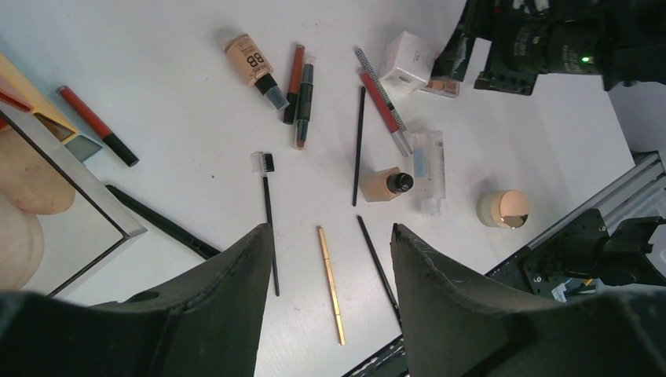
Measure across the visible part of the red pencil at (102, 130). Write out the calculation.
True size ≈ 10.7 cm
Edges: (60, 88), (135, 164)
Size in the image = √((135 − 60)² + (164 − 88)²) = 107 px
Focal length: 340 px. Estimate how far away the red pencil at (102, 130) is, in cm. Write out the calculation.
Distance = focal length × true size / size in the image = 340 × 10.7 / 107 = 34.0 cm
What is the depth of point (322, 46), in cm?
45.4
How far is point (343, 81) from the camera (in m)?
0.46
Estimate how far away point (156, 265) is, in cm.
37.7
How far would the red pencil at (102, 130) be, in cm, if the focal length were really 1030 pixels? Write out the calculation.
Distance = focal length × true size / size in the image = 1030 × 10.7 / 107 = 103.0 cm
